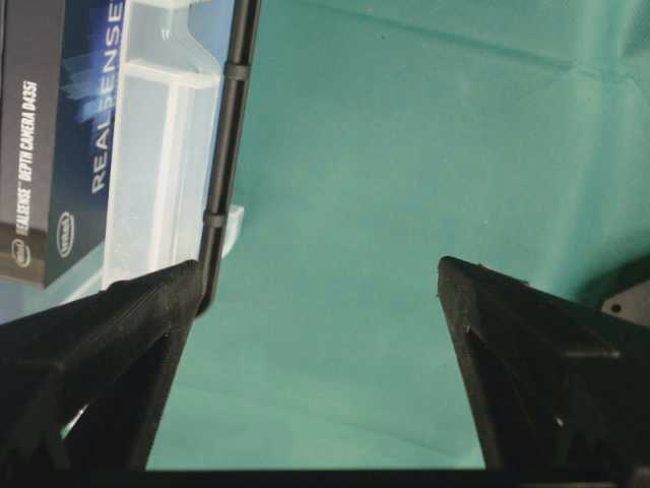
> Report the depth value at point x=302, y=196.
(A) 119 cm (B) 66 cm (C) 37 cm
(C) 37 cm
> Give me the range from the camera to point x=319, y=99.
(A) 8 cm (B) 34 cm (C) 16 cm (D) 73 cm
(B) 34 cm
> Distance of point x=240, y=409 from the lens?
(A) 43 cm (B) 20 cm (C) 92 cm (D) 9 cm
(A) 43 cm
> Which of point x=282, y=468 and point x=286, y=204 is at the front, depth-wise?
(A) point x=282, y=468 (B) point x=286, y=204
(B) point x=286, y=204
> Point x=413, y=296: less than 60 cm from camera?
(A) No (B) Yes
(B) Yes
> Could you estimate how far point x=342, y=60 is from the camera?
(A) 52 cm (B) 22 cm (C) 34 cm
(C) 34 cm
